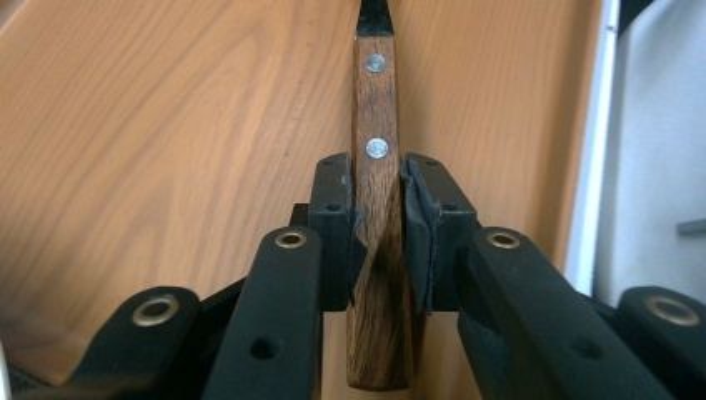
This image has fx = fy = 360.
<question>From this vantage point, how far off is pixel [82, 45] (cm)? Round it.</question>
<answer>16</answer>
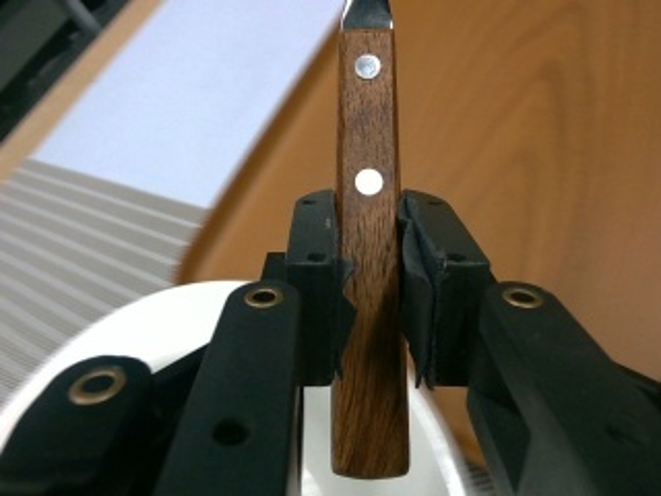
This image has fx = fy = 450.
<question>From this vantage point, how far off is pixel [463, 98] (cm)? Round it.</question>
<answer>24</answer>
